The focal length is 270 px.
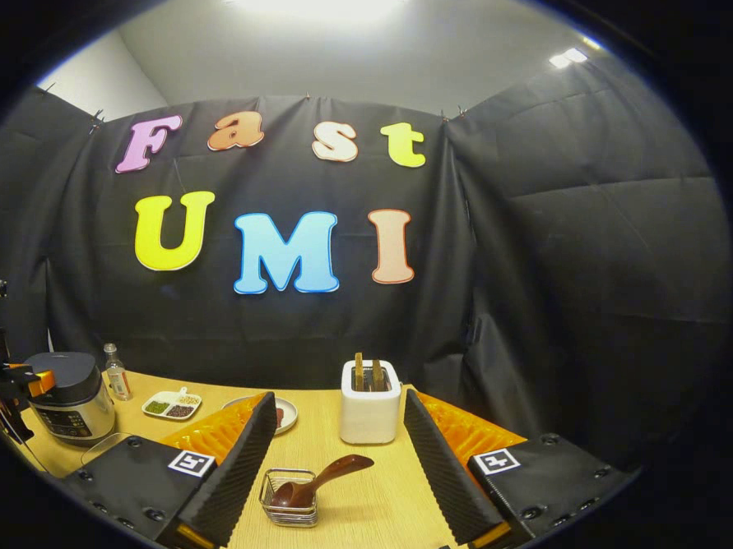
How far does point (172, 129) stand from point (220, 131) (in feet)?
0.859

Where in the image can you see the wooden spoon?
(320, 480)

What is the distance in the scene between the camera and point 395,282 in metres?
0.977

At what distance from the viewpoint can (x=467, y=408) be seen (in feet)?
2.708

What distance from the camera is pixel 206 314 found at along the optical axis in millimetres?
770

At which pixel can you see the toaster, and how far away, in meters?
(370, 402), 0.436 meters

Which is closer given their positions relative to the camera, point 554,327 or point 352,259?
point 554,327

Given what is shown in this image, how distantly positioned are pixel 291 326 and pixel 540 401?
0.878 m

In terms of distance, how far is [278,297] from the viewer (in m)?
0.852

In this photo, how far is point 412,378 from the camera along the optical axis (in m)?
1.011

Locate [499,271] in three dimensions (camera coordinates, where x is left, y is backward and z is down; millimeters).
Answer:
(-476, -849, -16)

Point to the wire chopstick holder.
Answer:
[289, 498]

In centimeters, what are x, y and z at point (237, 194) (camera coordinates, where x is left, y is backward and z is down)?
(45.9, -82.7, -33.7)

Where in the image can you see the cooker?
(67, 394)

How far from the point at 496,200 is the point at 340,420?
93.1cm

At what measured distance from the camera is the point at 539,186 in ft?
2.157

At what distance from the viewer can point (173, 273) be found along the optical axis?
0.734m

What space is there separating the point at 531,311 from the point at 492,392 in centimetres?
33.5

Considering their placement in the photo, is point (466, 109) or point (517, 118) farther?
point (466, 109)

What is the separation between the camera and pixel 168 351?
70.8 centimetres

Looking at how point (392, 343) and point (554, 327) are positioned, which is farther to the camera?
point (392, 343)
